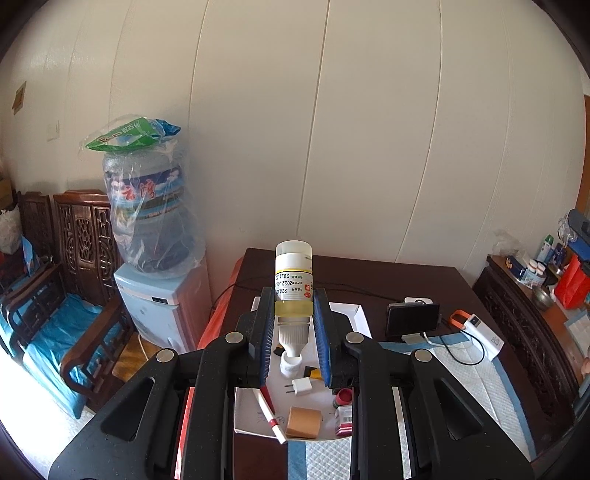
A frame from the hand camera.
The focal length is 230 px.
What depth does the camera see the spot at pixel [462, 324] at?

18.2in

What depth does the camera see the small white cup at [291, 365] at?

13.0in

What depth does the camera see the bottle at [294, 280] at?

4.4in

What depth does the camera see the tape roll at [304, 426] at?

9.7in

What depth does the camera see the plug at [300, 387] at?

12.8in

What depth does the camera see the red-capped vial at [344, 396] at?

12.0in

